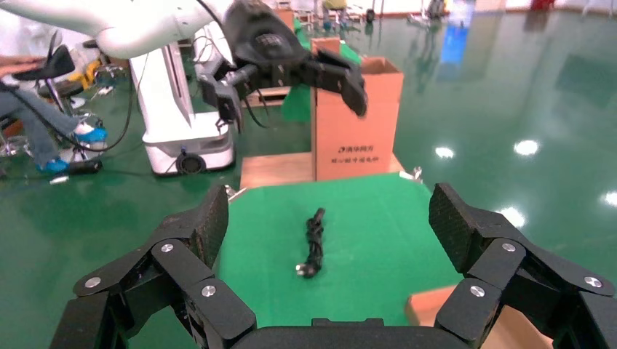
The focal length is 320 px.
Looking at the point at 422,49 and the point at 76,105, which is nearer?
the point at 76,105

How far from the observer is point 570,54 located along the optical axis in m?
4.115

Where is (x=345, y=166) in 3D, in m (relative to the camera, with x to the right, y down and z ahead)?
(0.188, -0.065, 1.726)

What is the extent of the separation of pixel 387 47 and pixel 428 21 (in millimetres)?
1371

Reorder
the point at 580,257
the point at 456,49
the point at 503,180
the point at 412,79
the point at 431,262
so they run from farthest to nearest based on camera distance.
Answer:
the point at 456,49 → the point at 412,79 → the point at 503,180 → the point at 580,257 → the point at 431,262

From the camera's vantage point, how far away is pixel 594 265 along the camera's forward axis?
149.4 cm

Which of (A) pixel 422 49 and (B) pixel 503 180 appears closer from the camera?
(B) pixel 503 180

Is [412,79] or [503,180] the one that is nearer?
[503,180]

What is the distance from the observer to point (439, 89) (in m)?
3.375

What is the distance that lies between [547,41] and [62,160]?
241.86 inches

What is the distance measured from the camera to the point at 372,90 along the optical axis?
4.901ft

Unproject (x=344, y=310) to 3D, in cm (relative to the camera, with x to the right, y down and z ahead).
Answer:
(6.6, 26.0, 61.8)

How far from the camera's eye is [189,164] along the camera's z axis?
228.1 cm

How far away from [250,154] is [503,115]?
2.239m

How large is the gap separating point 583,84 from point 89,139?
15.595 feet

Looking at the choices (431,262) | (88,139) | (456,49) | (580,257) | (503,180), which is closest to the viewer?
(431,262)

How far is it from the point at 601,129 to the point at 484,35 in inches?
121.78

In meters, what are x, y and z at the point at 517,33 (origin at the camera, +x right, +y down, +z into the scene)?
(3.290, -2.294, 4.991)

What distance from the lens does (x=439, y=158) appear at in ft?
7.513

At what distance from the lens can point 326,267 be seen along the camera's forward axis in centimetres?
71.2

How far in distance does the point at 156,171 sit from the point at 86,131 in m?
0.755

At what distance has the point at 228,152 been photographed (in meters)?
2.346

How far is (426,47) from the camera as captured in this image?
4551 millimetres
